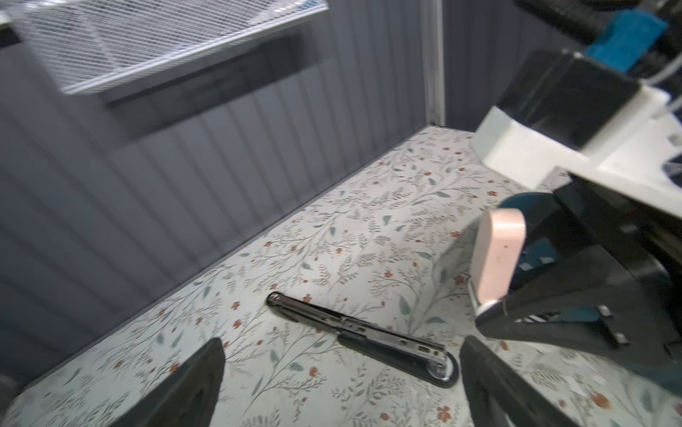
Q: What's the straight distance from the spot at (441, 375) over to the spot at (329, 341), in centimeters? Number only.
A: 15
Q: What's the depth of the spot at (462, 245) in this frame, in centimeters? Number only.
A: 40
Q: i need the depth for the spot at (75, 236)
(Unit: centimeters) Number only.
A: 43
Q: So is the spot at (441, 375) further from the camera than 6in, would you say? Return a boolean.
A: True
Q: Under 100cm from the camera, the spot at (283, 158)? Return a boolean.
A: True
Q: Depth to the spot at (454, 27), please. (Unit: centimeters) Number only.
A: 64
